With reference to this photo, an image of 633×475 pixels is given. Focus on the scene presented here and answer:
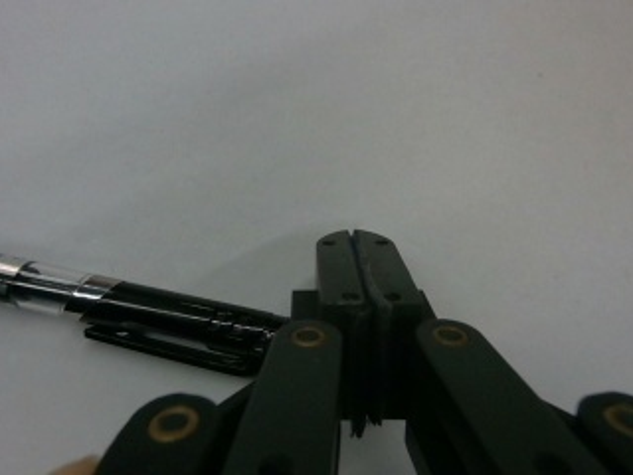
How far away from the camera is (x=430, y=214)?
0.401 ft

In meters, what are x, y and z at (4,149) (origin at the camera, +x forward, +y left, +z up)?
(0.121, 0.089, 0.025)

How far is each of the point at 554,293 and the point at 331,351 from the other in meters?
0.082

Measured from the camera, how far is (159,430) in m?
0.054

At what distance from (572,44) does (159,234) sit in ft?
0.484

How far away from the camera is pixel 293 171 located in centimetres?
12.4

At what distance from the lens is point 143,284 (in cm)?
11.2

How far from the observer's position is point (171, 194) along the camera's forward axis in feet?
0.394

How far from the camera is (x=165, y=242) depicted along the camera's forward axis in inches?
4.56

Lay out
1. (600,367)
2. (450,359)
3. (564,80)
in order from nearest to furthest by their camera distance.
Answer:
(450,359) < (600,367) < (564,80)

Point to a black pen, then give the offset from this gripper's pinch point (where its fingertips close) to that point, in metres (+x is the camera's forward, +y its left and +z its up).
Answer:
(95, 301), offset (-0.008, 0.064, -0.008)

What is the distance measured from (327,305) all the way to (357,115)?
0.075 m

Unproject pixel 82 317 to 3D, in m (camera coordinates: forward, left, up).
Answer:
(0.106, 0.058, -0.020)

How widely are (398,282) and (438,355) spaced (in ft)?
0.060

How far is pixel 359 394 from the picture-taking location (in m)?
0.078

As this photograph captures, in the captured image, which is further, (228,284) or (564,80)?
(564,80)

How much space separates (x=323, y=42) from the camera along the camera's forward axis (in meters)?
0.139

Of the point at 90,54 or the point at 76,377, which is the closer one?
the point at 76,377
